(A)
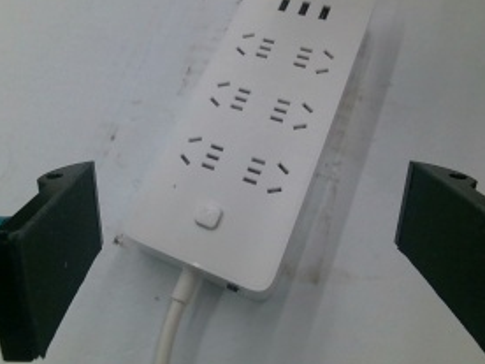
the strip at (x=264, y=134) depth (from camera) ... 22.1 centimeters
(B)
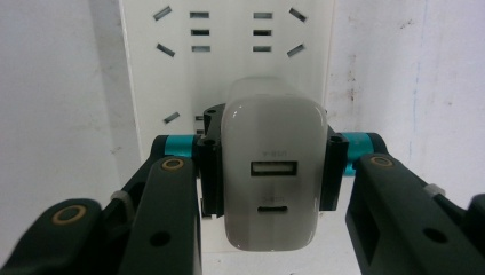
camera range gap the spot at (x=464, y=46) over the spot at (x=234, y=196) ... 5.2 centimeters
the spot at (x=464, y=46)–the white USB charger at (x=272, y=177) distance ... 14.1 centimeters
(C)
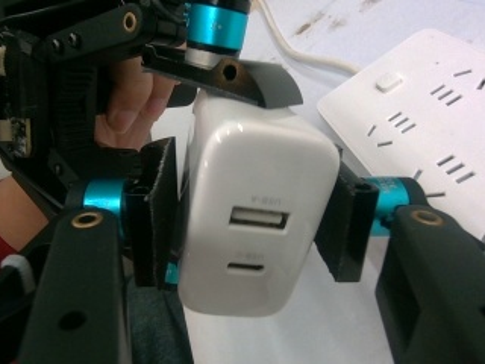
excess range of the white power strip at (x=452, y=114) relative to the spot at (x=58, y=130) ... 4.6 centimeters
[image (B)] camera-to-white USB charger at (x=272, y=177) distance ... 8.2 centimeters
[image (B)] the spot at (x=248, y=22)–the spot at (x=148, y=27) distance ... 4.0 centimeters
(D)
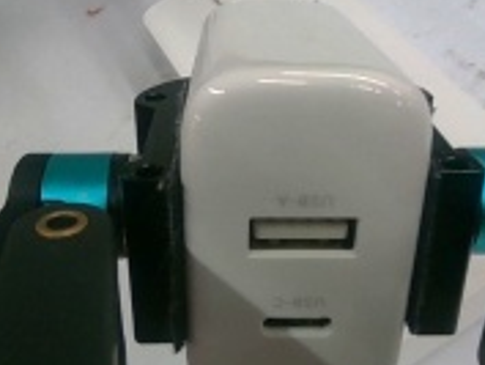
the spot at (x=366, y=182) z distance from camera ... 8.2 centimeters
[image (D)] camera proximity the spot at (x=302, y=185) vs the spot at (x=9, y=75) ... The spot at (x=302, y=185)
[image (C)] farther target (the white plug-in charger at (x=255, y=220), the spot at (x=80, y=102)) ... The spot at (x=80, y=102)
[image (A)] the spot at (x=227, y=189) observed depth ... 20.8 centimeters
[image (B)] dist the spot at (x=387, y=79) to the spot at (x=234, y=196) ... 11.4 centimeters
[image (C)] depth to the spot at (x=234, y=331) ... 20.6 centimeters
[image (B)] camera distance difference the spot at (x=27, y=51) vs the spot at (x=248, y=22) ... 2.5 centimeters
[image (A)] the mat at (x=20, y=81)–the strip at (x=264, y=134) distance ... 20.8 centimeters
